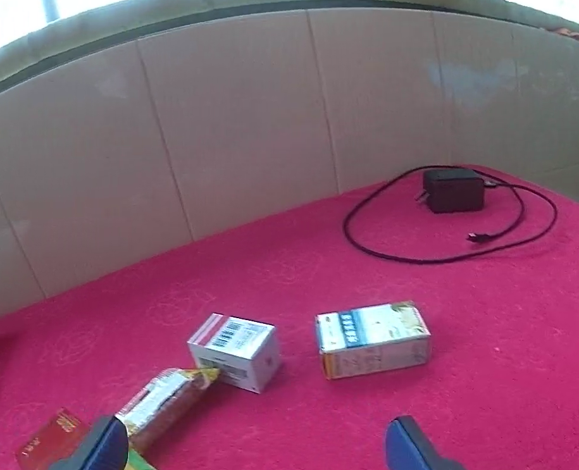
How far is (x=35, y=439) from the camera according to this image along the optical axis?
7.02 inches

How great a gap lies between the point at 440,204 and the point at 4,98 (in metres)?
0.48

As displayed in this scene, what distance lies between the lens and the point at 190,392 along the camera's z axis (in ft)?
0.71

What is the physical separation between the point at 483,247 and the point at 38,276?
1.587ft

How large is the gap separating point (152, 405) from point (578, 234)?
435 mm

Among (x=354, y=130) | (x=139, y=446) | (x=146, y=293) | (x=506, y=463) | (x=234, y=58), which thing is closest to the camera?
(x=506, y=463)

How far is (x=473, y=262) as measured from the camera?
0.33 m

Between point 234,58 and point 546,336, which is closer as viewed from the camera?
point 546,336

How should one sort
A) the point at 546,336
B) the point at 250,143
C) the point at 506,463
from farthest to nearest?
the point at 250,143 > the point at 546,336 > the point at 506,463

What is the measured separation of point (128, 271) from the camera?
41.6 centimetres

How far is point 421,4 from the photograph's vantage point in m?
0.51

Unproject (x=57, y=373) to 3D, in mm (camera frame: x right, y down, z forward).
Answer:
(-197, 110, 273)

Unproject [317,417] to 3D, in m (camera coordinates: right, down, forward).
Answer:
(0.018, 0.104, 0.208)

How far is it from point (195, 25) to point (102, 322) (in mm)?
327

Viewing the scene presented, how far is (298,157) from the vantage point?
18.66 inches

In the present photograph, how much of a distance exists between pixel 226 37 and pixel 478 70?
396 mm

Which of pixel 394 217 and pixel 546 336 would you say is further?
pixel 394 217

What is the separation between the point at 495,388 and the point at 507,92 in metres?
0.57

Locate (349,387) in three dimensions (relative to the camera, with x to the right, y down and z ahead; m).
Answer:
(0.038, 0.092, 0.225)

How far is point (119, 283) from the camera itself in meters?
0.40

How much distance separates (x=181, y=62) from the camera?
0.38 meters

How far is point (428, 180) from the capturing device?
41.7 centimetres

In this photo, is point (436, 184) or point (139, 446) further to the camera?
point (436, 184)
